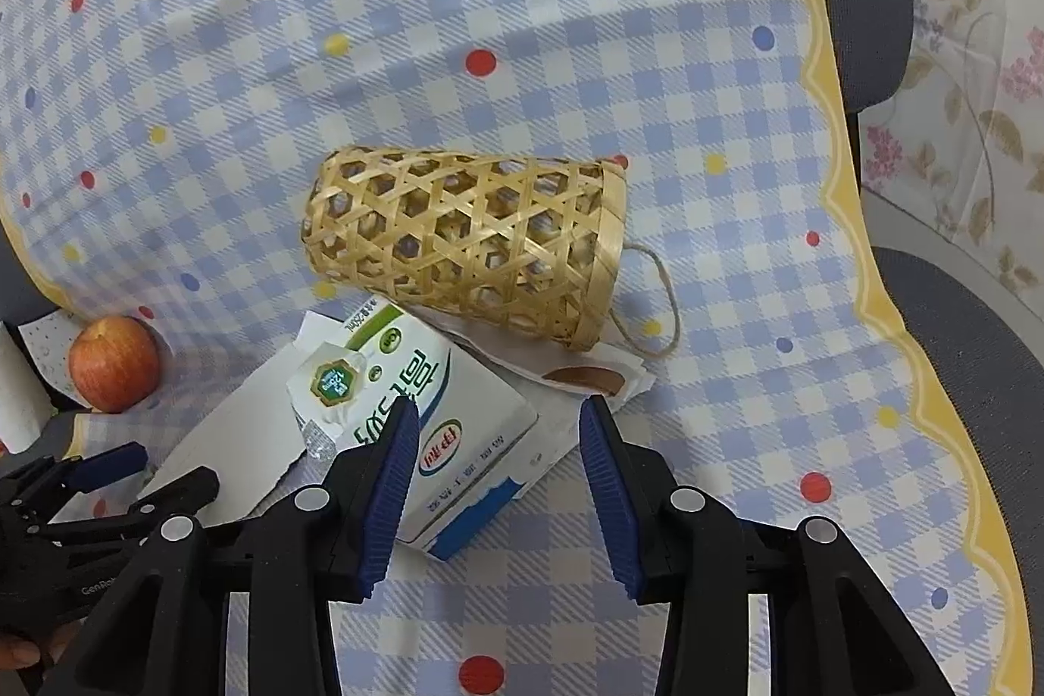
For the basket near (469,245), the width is 68 millimeters.
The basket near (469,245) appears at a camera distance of 178 millimeters.
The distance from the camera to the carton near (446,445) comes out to 148 millimeters.
